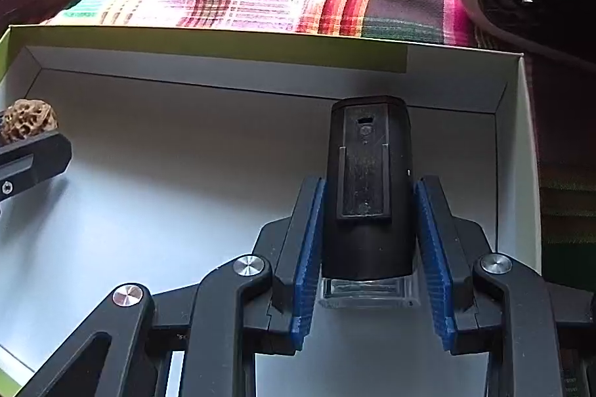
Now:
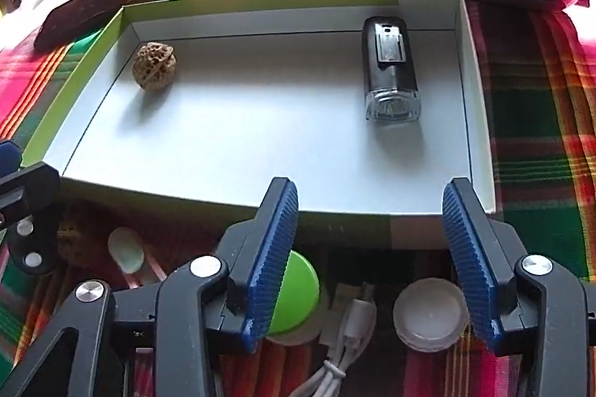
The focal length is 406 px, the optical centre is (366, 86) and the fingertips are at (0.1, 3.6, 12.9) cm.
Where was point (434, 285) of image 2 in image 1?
out of view
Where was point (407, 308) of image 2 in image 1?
out of view
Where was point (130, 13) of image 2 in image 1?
[20, 35]
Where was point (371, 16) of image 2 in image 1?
[351, 94]
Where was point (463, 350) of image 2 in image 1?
out of view
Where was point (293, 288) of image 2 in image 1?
out of view
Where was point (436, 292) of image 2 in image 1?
out of view
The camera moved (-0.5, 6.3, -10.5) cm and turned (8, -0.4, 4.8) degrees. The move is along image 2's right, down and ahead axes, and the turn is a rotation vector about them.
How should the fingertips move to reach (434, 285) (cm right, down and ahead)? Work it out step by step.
Match in image 1: out of view, so can't triangulate
Depth: about 13.0 cm
Right of the camera: about 2.4 cm
Down from the camera: about 7.1 cm
From the fingertips = (right, down, depth) - fingertips = (2.4, 7.1, 13.0) - (0.1, 3.6, 12.9) = (2.3, 3.5, 0.1) cm
Between the fingers? no
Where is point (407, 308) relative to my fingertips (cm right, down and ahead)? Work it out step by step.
Match in image 1: out of view, so can't triangulate
Depth: about 12.6 cm
Right of the camera: about 1.4 cm
Down from the camera: about 7.8 cm
From the fingertips = (right, down, depth) - fingertips = (1.4, 7.8, 12.6) - (0.1, 3.6, 12.9) = (1.3, 4.2, -0.3) cm
Between the fingers? no
